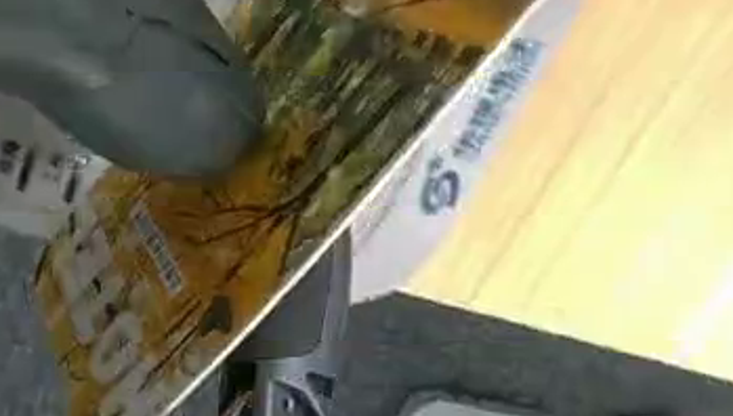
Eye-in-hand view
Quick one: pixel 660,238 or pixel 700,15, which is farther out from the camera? Pixel 660,238.
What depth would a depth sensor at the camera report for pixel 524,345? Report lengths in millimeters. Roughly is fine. 1318 millimeters.
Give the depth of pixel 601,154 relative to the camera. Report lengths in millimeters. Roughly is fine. 217 millimeters.
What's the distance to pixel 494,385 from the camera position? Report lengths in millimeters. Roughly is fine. 1345 millimeters.
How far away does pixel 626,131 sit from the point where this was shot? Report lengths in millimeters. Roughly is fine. 215 millimeters.
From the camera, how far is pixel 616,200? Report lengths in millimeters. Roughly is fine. 226 millimeters.
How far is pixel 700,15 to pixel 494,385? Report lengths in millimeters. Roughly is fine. 1184 millimeters.
